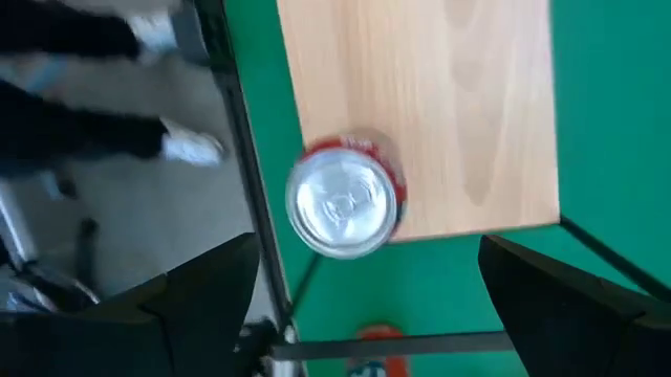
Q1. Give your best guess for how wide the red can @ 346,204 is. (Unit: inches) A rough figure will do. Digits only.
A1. 2

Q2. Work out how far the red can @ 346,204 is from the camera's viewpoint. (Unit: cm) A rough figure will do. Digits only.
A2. 17

